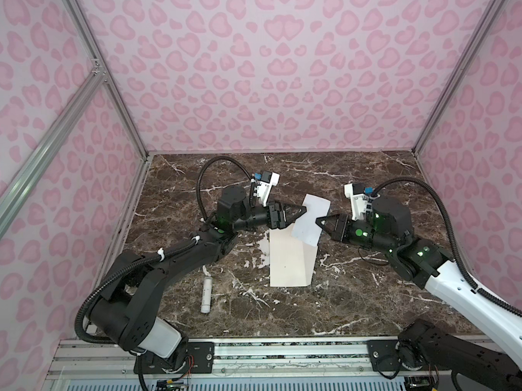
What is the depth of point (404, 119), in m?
1.150
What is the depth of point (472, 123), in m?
0.962
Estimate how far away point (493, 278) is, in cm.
87.3
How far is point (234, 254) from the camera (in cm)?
93.8
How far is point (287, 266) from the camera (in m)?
0.904
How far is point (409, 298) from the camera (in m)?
0.846
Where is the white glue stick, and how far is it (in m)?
(208, 285), 0.856 m
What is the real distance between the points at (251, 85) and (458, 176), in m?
0.812
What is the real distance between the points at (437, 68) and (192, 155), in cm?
98.4
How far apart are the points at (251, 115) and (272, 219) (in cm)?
56.1
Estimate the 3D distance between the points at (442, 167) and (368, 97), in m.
0.403
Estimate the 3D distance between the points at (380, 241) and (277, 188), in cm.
54.7
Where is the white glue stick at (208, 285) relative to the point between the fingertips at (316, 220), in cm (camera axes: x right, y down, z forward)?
-30.3, 21.3, 12.0
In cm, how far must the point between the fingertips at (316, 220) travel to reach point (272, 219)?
11.8
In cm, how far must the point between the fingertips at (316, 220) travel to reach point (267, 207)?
13.3
